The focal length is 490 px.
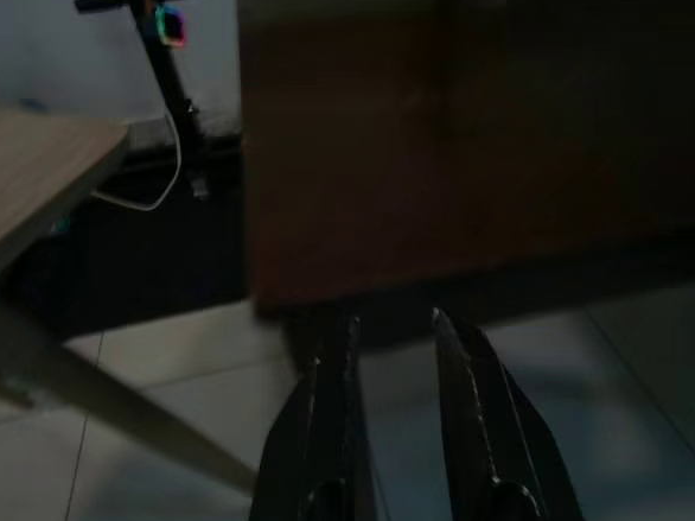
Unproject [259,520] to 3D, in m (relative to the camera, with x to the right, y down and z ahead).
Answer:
(-0.012, 0.034, 0.064)

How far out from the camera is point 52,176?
1.046ft

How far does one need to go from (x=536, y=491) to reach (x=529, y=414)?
1.4cm

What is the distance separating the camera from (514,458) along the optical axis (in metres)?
0.067

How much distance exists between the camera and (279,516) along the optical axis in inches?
2.50

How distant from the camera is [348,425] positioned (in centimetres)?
7.5

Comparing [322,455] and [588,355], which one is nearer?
[322,455]

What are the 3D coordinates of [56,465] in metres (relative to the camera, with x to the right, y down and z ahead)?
(-0.517, 0.365, 0.870)

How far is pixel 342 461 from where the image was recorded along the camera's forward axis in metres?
0.069

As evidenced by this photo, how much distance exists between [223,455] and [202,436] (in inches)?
1.95

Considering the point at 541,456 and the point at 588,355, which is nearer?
the point at 541,456

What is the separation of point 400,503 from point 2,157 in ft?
2.258

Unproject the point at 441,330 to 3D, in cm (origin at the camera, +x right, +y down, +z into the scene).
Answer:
(1.9, 1.4, 9.9)

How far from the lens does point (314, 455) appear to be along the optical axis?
0.229 ft

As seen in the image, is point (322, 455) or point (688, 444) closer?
point (322, 455)

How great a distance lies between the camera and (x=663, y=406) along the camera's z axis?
2.717ft

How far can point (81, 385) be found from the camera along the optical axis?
15.05 inches

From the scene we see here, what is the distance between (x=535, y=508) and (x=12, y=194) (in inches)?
13.66

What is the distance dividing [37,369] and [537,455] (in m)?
0.376

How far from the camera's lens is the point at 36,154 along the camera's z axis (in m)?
0.335

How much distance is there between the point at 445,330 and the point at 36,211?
0.291 metres
